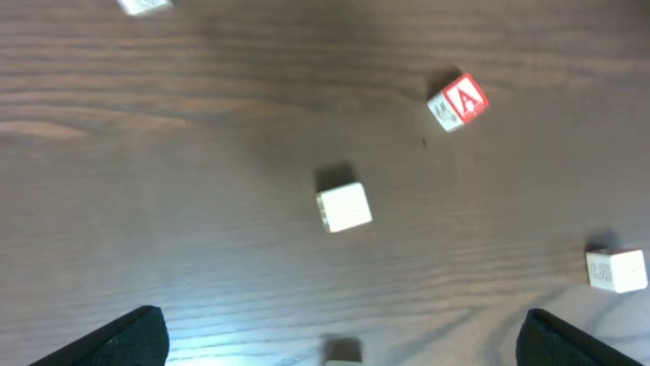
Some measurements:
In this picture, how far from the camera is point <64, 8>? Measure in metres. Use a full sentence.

In this image, the depth of point <64, 8> is roughly 0.288 m.

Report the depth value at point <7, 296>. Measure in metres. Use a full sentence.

Seen from the camera, point <7, 296> lies at a depth of 0.266 m.

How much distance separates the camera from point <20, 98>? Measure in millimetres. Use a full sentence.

The camera sees point <20, 98> at a depth of 278 mm.

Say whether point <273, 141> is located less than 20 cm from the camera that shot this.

Nope.

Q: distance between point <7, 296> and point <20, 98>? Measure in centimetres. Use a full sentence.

Point <7, 296> and point <20, 98> are 13.8 cm apart.

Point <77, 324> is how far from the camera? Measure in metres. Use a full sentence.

Measured from the camera, point <77, 324> is 0.270 m away.

